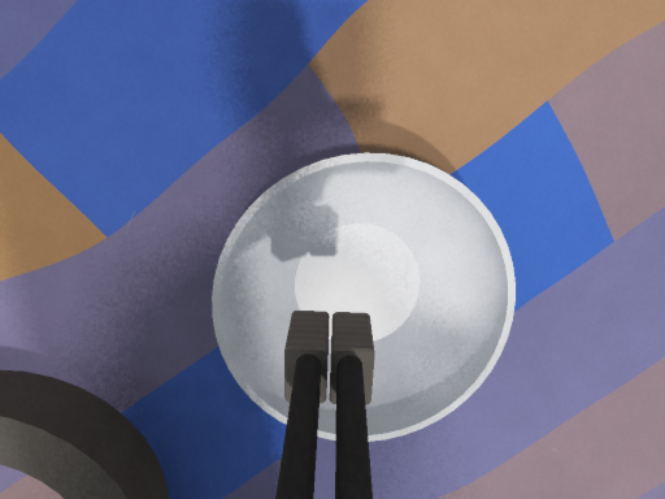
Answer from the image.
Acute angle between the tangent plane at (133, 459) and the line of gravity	0°
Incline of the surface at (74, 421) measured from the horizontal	90°
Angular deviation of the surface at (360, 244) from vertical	90°
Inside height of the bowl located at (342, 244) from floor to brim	2.2 cm
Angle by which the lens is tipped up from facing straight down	14°
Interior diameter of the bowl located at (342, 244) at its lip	8.5 cm
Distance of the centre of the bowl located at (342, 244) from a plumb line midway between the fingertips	1.2 cm
